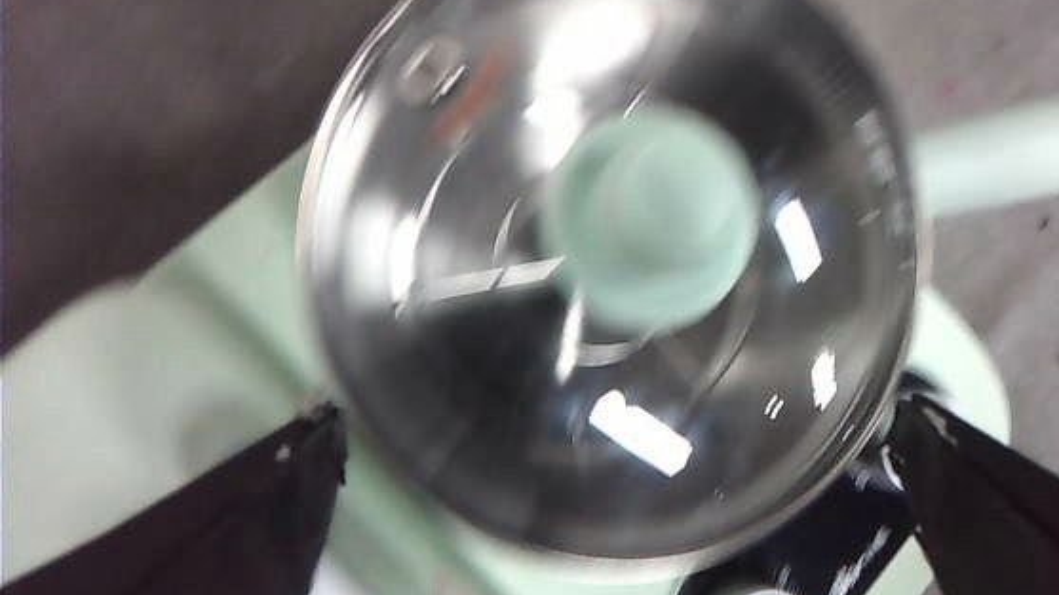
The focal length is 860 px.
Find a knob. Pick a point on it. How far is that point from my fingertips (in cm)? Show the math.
Where the fingertips would meet: at (629, 427), depth ≈ 12.3 cm
Knob: at (651, 221), depth ≈ 17.4 cm
Ahead = object depth - fingertip depth = 17.4 - 12.3 = 5.1 cm
Right of the fingertips ≈ 0.5 cm
Down from the fingertips ≈ -2.9 cm
Total distance = sqrt(ahead^2 + right^2 + down^2) = sqrt(5.1^2 + 0.5^2 + (-2.9)^2) = 5.9 cm
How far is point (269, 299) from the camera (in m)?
0.27
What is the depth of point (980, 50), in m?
0.41
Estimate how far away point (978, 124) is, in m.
0.27
